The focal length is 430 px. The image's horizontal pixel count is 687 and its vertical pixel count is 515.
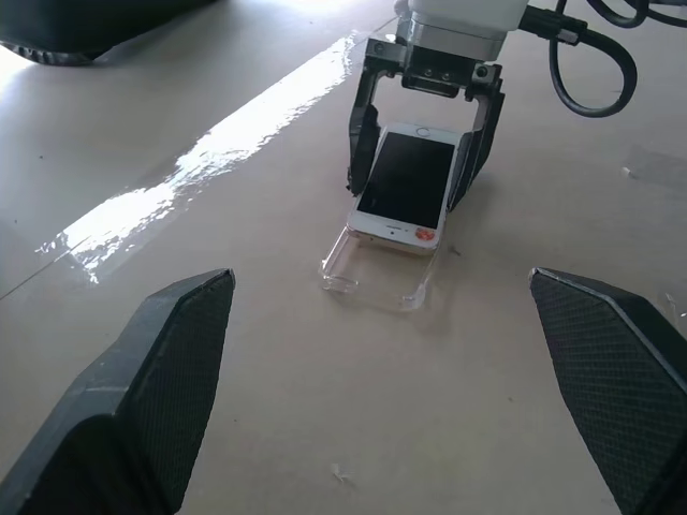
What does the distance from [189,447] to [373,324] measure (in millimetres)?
139

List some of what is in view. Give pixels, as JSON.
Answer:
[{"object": "clear plastic phone case", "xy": [376, 274]}]

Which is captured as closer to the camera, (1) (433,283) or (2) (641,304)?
(2) (641,304)

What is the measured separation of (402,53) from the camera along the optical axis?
231 millimetres

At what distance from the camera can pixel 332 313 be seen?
0.686ft

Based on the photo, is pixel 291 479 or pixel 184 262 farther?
pixel 184 262

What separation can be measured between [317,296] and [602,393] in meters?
0.154

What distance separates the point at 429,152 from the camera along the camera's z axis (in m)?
0.279

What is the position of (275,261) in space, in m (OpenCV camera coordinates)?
(-0.037, 0.001, 0.232)

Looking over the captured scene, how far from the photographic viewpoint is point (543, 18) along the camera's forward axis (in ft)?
0.669

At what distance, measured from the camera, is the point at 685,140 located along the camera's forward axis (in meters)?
0.315

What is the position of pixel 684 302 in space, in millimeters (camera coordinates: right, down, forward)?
(174, 22, 213)

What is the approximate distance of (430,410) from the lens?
175mm

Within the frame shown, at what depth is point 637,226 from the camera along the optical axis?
0.828ft

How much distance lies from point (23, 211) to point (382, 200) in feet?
0.738

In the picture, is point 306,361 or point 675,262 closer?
point 306,361

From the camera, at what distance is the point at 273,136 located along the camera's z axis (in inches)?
12.51

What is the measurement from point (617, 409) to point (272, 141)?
0.942ft
